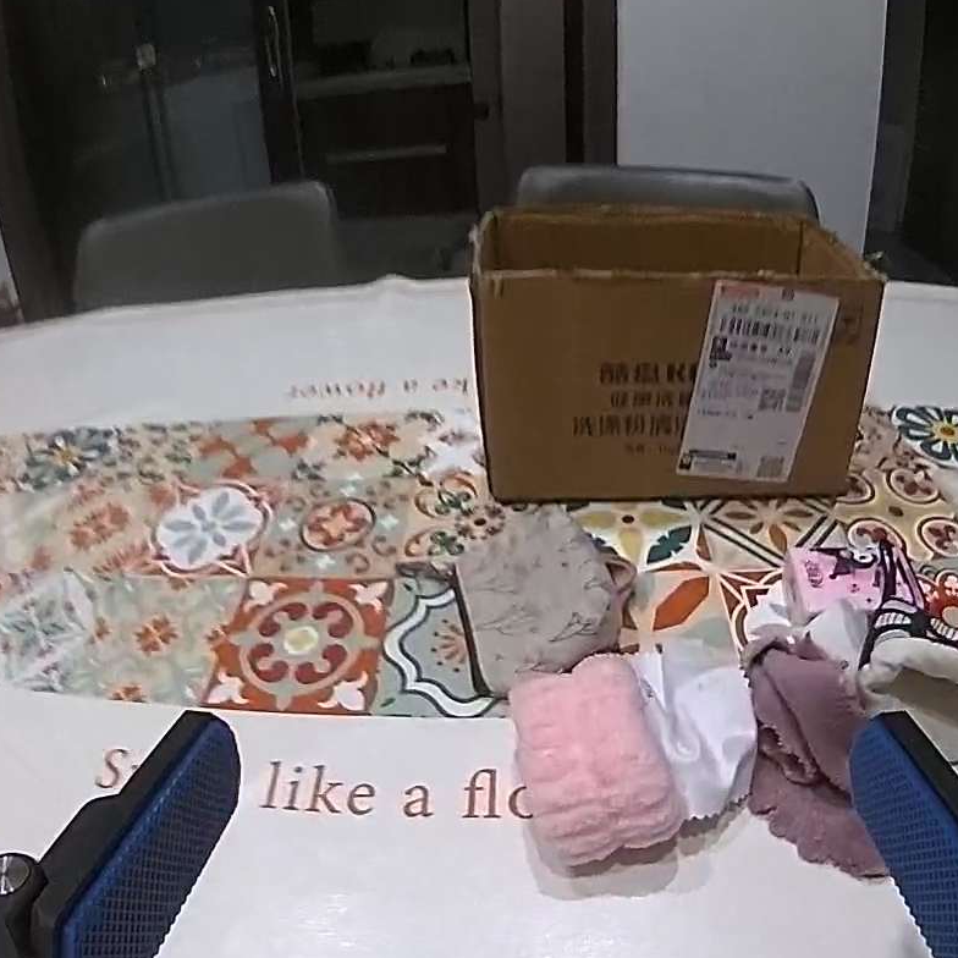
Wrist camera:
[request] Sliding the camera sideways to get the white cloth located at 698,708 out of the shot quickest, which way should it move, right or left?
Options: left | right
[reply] left
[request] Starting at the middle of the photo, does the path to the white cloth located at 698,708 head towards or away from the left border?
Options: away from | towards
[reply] away from
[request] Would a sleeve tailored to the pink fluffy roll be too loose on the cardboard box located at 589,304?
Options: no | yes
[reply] no
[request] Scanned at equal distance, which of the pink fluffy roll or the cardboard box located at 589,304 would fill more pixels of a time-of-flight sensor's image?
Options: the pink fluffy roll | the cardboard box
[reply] the cardboard box
